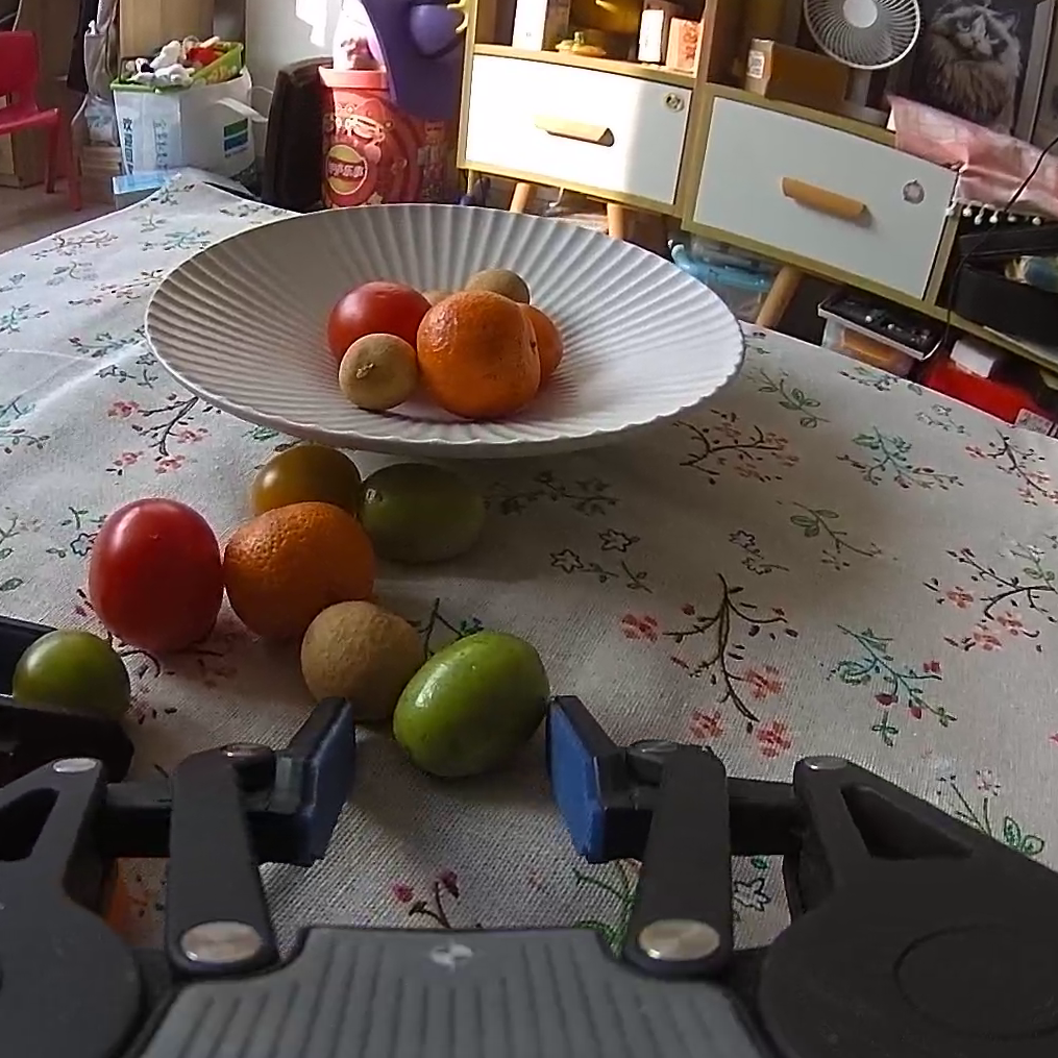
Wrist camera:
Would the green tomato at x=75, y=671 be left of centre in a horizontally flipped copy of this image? no
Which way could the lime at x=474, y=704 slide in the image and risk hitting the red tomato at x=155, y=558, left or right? left
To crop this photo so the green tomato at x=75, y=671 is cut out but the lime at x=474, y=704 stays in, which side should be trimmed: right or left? left
